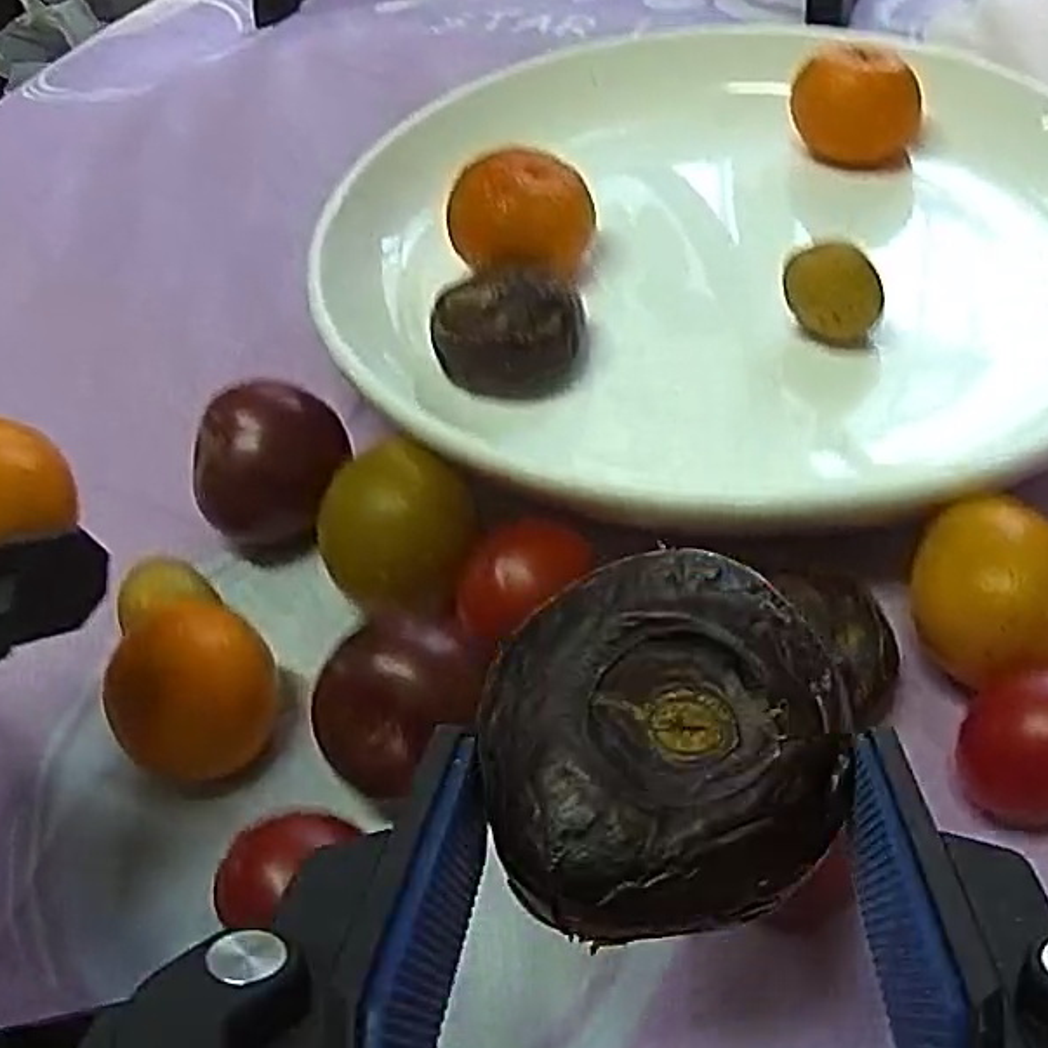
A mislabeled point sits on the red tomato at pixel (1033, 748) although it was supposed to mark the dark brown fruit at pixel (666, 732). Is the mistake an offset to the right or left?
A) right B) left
A
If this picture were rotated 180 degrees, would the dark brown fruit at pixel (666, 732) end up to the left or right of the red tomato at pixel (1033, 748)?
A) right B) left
A
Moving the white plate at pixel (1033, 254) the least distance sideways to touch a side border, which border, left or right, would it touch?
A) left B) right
B
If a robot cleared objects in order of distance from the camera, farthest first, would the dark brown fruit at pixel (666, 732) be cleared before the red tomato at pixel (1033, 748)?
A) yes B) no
B
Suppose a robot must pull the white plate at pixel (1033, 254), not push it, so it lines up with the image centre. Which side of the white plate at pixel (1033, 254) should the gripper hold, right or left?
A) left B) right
A
